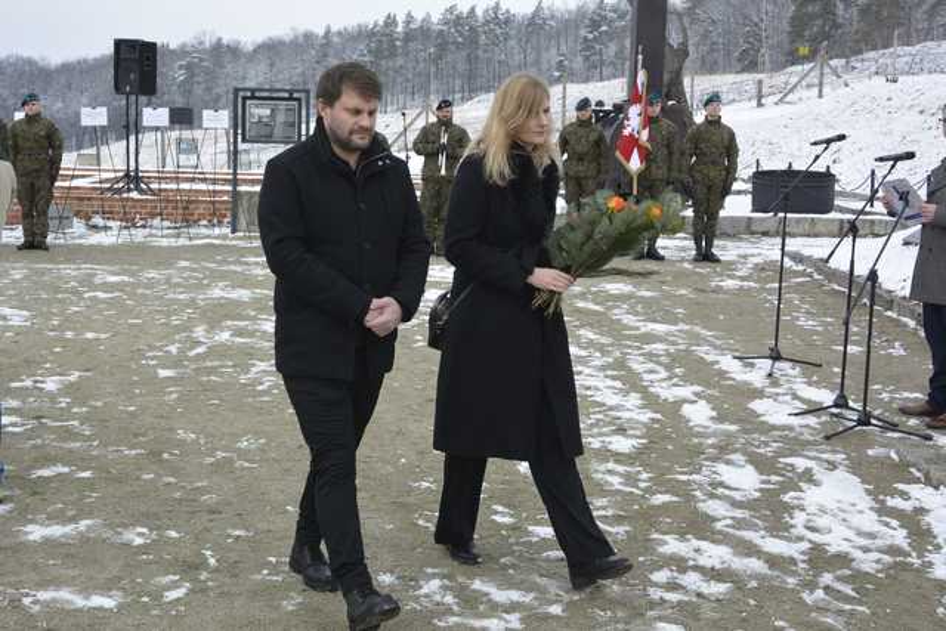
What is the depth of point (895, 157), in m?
5.520
